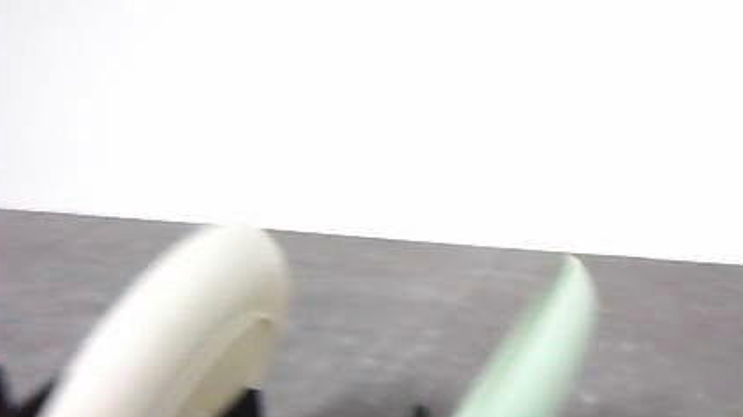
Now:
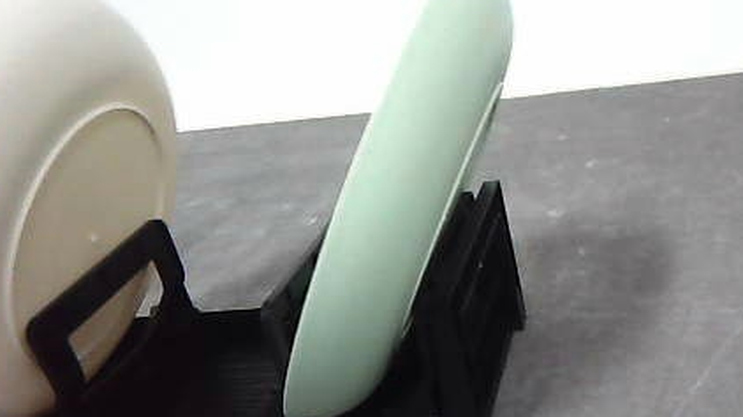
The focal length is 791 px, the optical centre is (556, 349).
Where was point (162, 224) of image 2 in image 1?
[257, 392]
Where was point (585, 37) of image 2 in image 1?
[636, 213]
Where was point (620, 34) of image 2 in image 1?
[668, 216]
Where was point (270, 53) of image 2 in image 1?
[350, 179]
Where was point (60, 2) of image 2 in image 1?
[222, 243]
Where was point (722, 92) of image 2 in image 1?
out of view
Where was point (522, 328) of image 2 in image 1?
out of view
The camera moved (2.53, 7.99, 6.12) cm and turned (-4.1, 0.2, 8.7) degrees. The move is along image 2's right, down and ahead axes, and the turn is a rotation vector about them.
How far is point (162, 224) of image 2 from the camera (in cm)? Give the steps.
Match in image 1: (257, 392)
Lens distortion: small
Corrected for the turn = (257, 392) rotated by (4.1, -0.2, -8.7) degrees = (261, 380)
Parallax in y = 380 - 224 = 156 px
Pixels from centre = 380 - 349 = 31 px
Depth = (focal length * move down - pixels from centre * move ahead) / parallax = (791 * 7.99 - 31 * 6.12) / 156 = (6320.09 - 189.72) / 156 = 6130.37 / 156 = 39.3 cm
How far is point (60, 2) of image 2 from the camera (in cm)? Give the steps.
Match in image 1: (222, 243)
Lens distortion: small
Corrected for the turn = (222, 243) rotated by (4.1, -0.2, -8.7) degrees = (199, 238)
Parallax in y = 238 - 2 = 236 px
Pixels from centre = 238 - 349 = -111 px
Depth = (focal length * move down - pixels from centre * move ahead) / parallax = (791 * 7.99 - (-111) * 6.12) / 236 = (6320.09 - (-679.32)) / 236 = 6999.41 / 236 = 29.7 cm
